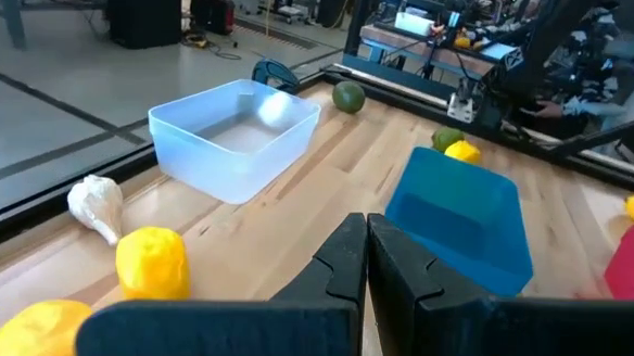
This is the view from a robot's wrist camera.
To set a sponge in the opposite half of the image from the whitish garlic bulb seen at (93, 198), should the robot put it in the right or left half? -> right
Were the photo printed and hung upside down on a wall, which of the whitish garlic bulb or the yellow fruit seen at (152, 265) would be seen nearer the floor? -> the whitish garlic bulb
Which side edge of the image is the yellow fruit seen at (152, 265) close to, right or left? -> left
Would you disagree or agree with calling it a mistake to say the yellow fruit seen at (152, 265) is right of the gripper from the camera's view? -> agree
If the gripper's lateral error is its position minus the whitish garlic bulb's, with rightward positive in the camera view, is that error negative or positive? -> positive
